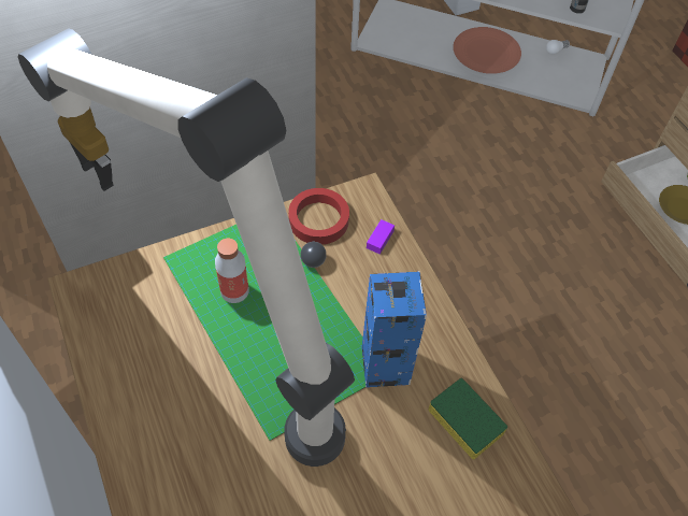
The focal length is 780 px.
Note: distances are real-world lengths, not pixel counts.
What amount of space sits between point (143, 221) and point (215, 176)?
1.088 m

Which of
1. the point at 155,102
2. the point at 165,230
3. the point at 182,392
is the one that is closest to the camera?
the point at 155,102

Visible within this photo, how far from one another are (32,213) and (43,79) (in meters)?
1.432

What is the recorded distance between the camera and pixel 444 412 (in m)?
1.120

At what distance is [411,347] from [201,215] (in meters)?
0.877

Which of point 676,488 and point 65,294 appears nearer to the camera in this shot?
point 65,294

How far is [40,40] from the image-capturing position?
4.174ft

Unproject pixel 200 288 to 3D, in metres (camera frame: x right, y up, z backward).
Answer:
(-0.232, -0.049, -1.256)

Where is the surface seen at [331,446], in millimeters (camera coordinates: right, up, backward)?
(-17, -262, -1080)

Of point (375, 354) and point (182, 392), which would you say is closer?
point (375, 354)

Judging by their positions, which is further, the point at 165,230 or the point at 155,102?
the point at 165,230

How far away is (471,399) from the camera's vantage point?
1.133 m

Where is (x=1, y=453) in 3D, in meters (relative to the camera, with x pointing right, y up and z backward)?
(-0.442, -0.252, -1.004)

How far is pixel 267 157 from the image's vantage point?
0.719 metres

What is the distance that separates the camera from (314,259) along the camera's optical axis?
1.254 m

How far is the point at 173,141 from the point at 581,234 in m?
1.287

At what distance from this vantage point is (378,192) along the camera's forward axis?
1.380 m

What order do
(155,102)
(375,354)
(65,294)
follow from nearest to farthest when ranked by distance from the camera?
(155,102), (375,354), (65,294)

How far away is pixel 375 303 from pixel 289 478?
0.291 metres

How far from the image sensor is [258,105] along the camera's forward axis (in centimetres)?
68.3

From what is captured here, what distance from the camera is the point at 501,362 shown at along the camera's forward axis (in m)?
2.063

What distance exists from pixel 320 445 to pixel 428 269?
0.366 metres

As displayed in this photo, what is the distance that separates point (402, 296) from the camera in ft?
3.314
